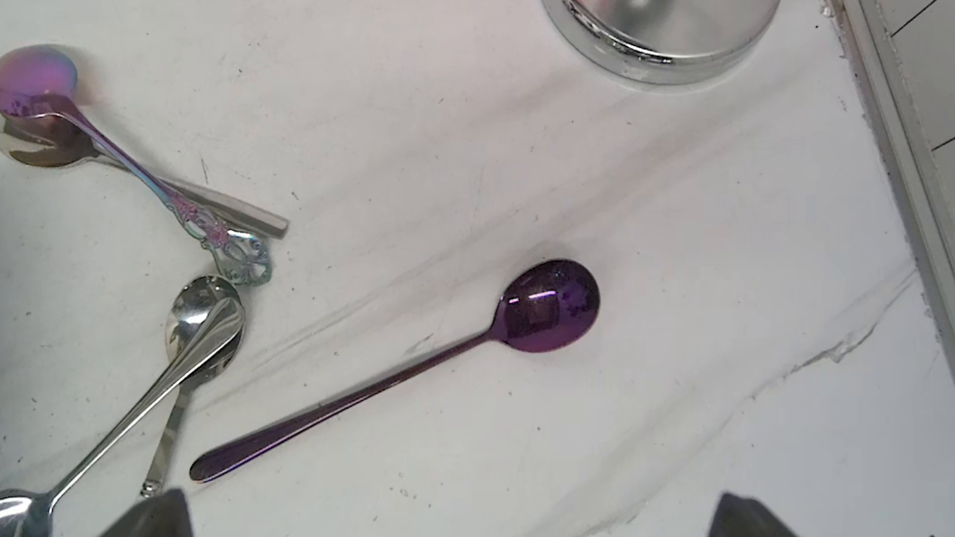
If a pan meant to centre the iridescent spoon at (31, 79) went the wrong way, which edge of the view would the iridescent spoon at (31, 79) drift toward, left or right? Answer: left
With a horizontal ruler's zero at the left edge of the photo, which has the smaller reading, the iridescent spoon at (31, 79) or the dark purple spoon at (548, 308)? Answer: the iridescent spoon
